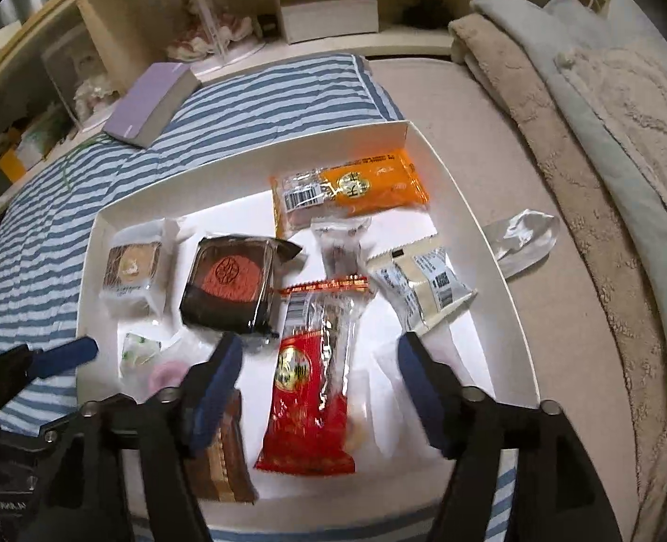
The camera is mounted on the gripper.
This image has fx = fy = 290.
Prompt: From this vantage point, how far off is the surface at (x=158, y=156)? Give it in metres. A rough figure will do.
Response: 0.28

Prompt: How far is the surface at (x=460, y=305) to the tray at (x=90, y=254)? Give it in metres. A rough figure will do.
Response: 0.32

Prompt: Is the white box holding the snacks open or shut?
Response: Open at the top

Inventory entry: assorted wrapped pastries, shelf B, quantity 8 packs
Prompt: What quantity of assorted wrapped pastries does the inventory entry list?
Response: The entry lists 8 packs of assorted wrapped pastries.

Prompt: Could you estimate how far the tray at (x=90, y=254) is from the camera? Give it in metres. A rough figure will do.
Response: 0.19

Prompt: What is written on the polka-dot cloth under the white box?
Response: The cloth is striped, not polka-dot.

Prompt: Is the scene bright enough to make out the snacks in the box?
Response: Yes, the light is soft but bright enough to see the snacks clearly.

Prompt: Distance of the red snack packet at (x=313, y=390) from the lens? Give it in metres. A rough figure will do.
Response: 0.16

